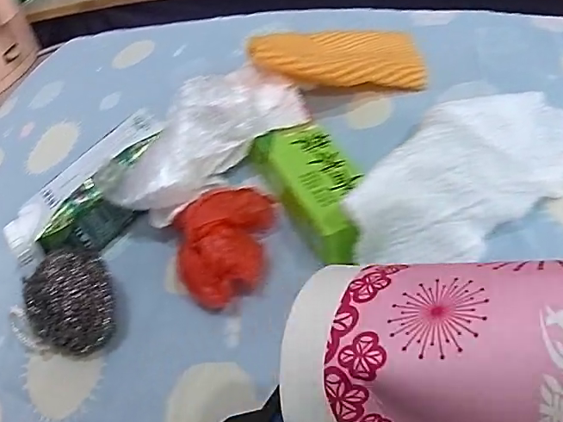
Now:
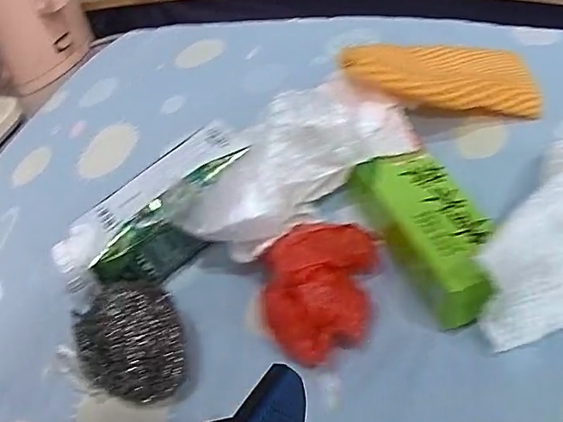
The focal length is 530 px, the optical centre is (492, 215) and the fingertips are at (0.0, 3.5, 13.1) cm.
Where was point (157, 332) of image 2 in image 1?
[89, 286]
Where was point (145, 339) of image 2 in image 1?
[79, 293]
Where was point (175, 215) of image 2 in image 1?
[105, 191]
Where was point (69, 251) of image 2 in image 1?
[18, 230]
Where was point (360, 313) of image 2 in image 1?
[256, 263]
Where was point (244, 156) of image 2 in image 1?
[161, 136]
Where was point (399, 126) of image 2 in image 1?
[293, 102]
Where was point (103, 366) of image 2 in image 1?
[46, 319]
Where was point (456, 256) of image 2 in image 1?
[331, 206]
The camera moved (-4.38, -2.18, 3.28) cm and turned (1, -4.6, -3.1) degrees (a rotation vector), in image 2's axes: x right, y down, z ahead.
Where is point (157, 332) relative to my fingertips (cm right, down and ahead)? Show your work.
Same point in image 1: (89, 286)
Lens distortion: too large to triangulate
Depth ≈ 19.4 cm
Right of the camera ≈ -14.7 cm
Down from the camera ≈ 5.1 cm
Offset = (right, down, depth) − fingertips = (-14.7, 5.1, 19.4) − (0.0, 3.5, 13.1) = (-14.7, 1.6, 6.3) cm
Between the fingers? no
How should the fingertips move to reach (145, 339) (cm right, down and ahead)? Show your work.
Same point in image 1: (79, 293)
Lens distortion: too large to triangulate
Depth ≈ 19.0 cm
Right of the camera ≈ -15.1 cm
Down from the camera ≈ 5.4 cm
Offset = (right, down, depth) − fingertips = (-15.1, 5.4, 19.0) − (0.0, 3.5, 13.1) = (-15.1, 1.9, 5.9) cm
Between the fingers? no
